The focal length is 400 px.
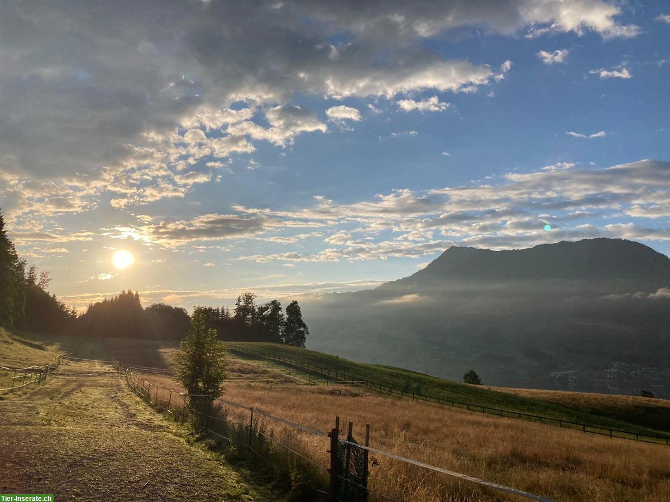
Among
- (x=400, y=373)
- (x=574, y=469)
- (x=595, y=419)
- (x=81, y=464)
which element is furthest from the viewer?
(x=400, y=373)

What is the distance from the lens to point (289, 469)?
11.1 metres

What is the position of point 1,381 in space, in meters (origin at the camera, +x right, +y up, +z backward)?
(-23.43, -9.17, -28.41)

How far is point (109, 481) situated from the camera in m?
10.3

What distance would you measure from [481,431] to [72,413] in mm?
24795

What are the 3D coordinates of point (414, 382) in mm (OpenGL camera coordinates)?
(13635, -22789, -69688)

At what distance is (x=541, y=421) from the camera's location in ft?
153

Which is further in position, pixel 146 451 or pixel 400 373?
pixel 400 373

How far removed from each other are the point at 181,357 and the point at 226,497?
15709 millimetres

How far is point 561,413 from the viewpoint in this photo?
2168 inches

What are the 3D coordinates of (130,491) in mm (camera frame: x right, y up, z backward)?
(-4943, -5836, -9781)

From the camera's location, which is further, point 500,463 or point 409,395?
point 409,395

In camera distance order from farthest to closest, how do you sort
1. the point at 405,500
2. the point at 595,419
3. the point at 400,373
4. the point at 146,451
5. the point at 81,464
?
the point at 400,373
the point at 595,419
the point at 146,451
the point at 81,464
the point at 405,500

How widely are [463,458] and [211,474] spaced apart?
10620mm

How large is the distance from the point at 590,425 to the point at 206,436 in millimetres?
43357

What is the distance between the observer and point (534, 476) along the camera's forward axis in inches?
538

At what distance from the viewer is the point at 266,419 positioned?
1773 centimetres

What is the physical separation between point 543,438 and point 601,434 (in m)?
18.4

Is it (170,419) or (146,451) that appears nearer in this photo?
(146,451)

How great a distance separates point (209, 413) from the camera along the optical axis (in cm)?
1834

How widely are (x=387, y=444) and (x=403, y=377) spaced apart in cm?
5795

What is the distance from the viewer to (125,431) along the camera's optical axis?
1661 cm

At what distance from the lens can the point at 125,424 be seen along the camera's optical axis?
62.1 ft
